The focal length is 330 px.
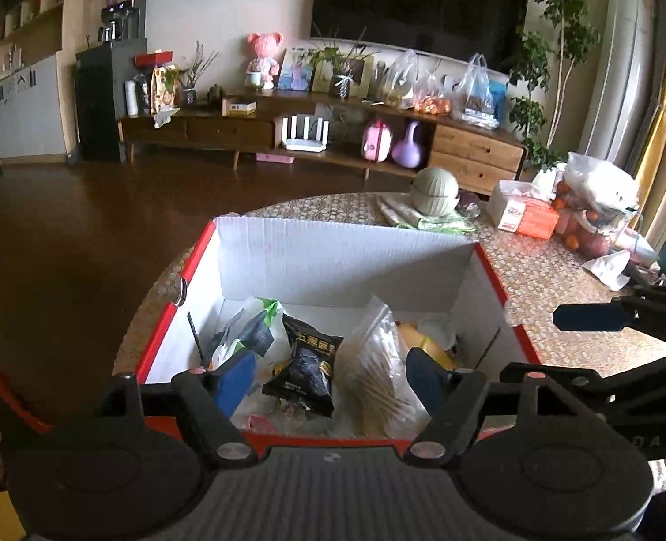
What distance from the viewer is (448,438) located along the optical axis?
6.0cm

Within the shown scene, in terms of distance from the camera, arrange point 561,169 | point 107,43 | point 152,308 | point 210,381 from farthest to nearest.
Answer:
point 107,43 → point 561,169 → point 152,308 → point 210,381

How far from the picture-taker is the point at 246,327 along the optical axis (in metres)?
0.279

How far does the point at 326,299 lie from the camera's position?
0.378 meters

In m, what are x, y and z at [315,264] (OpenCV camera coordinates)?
(-0.018, -0.006, 0.350)

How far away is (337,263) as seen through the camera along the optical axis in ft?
1.148

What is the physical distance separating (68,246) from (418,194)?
5.395ft

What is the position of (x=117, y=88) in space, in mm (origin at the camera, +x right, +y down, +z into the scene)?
(-1454, -1240, 1628)

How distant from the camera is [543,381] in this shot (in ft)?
0.252

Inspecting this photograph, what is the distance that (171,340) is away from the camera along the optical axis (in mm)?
215

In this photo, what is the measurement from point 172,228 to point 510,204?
1.426 metres

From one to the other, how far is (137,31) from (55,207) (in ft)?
4.527

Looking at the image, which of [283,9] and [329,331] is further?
[283,9]

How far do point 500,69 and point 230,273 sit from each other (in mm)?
1879

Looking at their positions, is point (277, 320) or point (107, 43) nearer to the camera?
point (277, 320)

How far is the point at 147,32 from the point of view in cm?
166.4

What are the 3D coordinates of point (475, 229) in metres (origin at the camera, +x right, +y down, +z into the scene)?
(0.272, -0.078, 0.587)

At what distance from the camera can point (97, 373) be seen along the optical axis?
0.834 meters

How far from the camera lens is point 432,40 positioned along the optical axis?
144.3cm

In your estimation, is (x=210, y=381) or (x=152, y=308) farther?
(x=152, y=308)

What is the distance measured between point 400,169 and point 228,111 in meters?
1.036

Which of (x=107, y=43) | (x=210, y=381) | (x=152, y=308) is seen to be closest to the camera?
(x=210, y=381)

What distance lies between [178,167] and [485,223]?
1980 millimetres
